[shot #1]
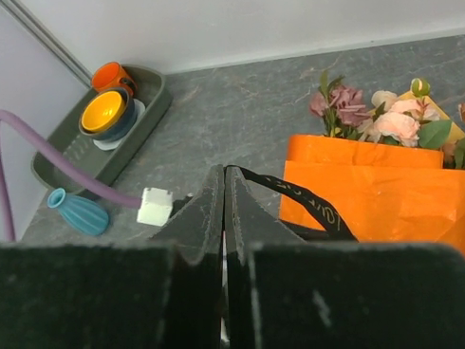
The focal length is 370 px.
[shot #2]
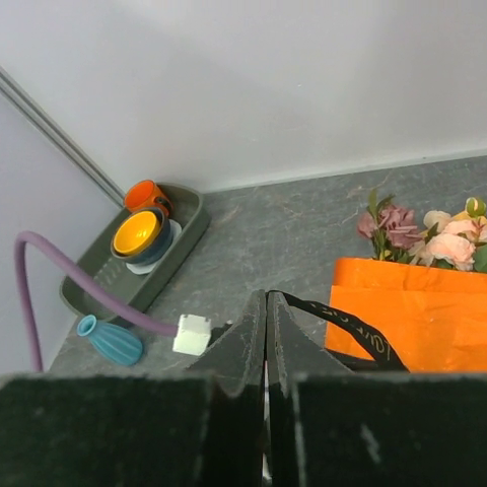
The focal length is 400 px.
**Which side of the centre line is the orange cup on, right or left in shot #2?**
left

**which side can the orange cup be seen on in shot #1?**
left

